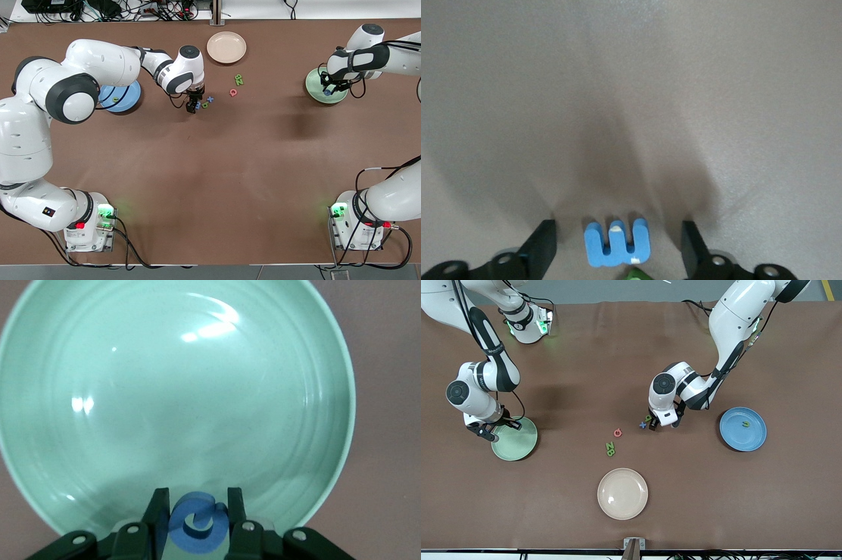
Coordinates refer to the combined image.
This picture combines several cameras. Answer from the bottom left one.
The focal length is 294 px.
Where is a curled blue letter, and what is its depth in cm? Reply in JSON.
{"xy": [197, 523], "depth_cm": 14.7}
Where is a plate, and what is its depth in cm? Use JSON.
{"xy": [178, 388], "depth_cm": 17.8}
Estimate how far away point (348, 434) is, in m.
0.158
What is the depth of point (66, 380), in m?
0.175
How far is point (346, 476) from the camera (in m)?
0.193
